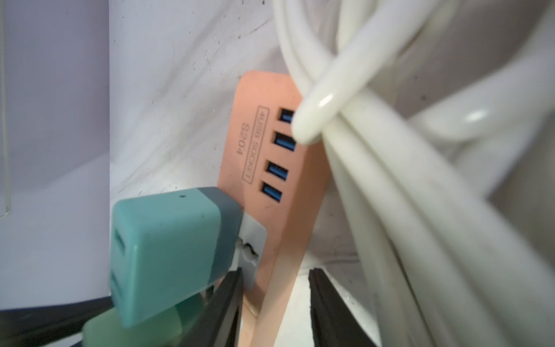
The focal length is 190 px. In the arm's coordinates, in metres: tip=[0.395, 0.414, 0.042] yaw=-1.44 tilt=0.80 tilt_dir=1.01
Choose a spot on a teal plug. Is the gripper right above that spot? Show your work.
Teal plug: pixel (176, 230)
Going straight down, the gripper lands at: (275, 280)
Error right in the image ≈ -0.013 m
Error up in the image ≈ 0.029 m
Image right, in the arm's axes = (cos(yaw), sin(yaw)) = (cos(-1.44), sin(-1.44)) = (0.130, -0.991)
Image up, in the arm's axes = (-sin(yaw), cos(yaw)) = (0.991, 0.130)
Move = error right × image right + error up × image up = -0.013 × (0.130, -0.991) + 0.029 × (0.991, 0.130) = (0.027, 0.017) m
New position = tip + move = (0.395, 0.414) + (0.027, 0.017) = (0.422, 0.431) m
Distance to move = √(0.027² + 0.017²) = 0.032 m
Lined up (within 0.02 m)? 0.032 ≥ 0.02, so no
